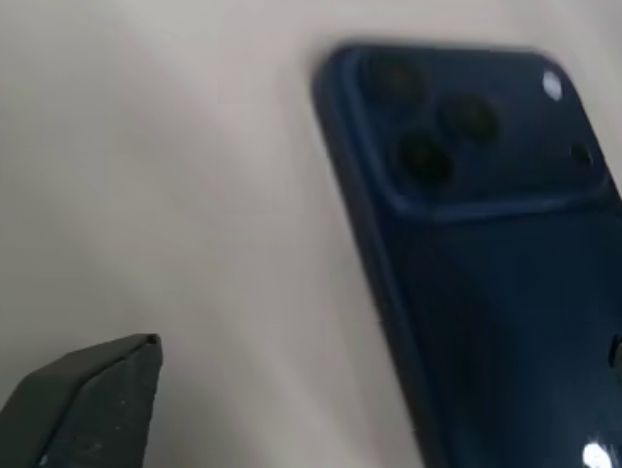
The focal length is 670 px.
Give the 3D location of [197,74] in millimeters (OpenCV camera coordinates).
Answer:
(-23, -32, 138)

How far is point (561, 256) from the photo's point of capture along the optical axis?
0.494 feet

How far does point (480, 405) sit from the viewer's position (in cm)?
12.5

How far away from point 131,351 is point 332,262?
54mm

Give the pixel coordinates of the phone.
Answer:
(515, 278)

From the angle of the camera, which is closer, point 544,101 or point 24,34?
point 24,34

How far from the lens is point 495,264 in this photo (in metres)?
0.141

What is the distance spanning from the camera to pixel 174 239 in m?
0.121

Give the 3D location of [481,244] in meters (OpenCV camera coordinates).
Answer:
(0.036, 0.002, 0.142)

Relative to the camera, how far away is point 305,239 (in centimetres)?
13.2

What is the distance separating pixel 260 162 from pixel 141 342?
54 millimetres

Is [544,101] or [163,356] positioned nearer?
[163,356]

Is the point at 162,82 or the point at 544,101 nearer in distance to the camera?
the point at 162,82

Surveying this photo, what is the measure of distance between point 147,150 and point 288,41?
44 mm

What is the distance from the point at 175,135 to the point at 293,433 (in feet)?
0.196

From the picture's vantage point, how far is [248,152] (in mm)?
135

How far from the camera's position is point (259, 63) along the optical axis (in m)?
0.145

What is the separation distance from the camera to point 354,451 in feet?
0.388
